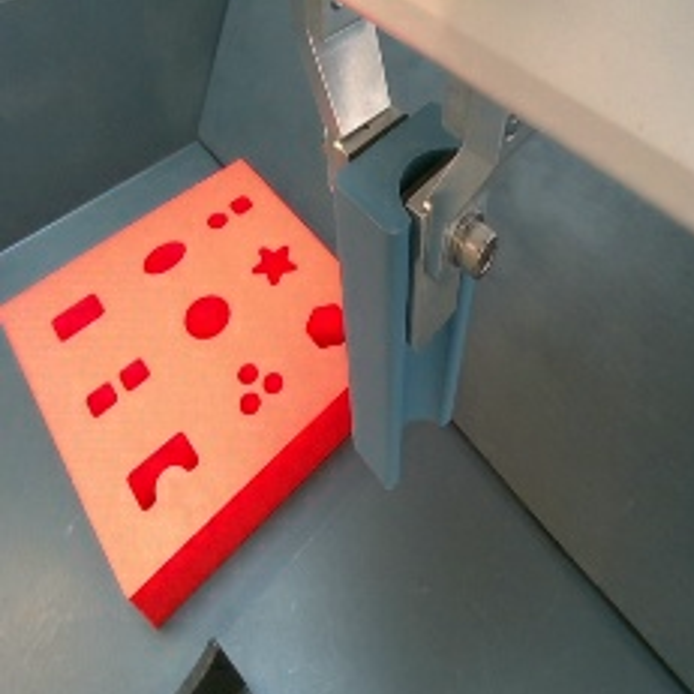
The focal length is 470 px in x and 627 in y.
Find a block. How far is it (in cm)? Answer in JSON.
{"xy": [184, 371], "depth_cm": 34.3}
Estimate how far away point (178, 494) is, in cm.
29.9
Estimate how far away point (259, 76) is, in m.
0.49
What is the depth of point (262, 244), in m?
0.41
